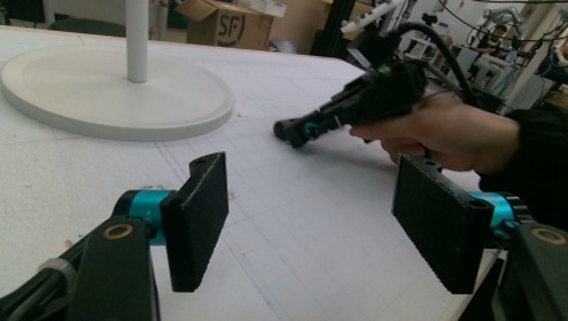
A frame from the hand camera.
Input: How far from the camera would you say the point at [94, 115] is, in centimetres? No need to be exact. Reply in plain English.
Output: Relative to the camera, the point at [94, 115] sits at a depth of 23cm.
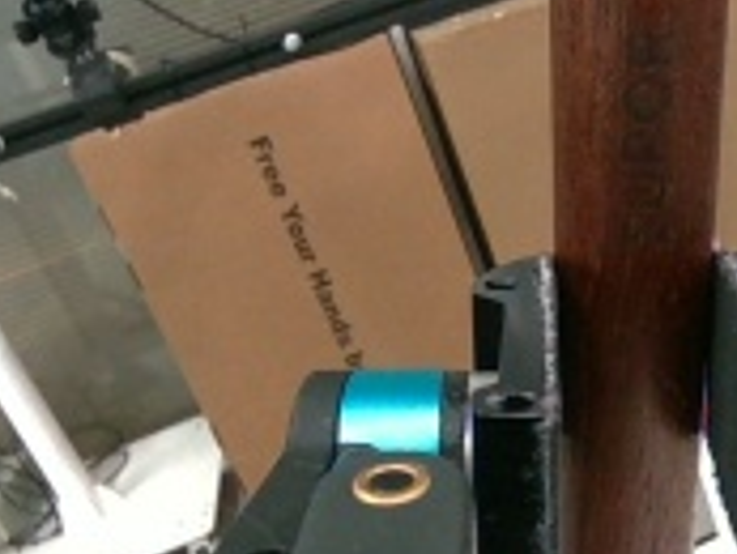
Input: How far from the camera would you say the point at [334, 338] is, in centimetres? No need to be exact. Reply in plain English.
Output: Relative to the camera, the point at [334, 338] sits at a depth of 200cm.
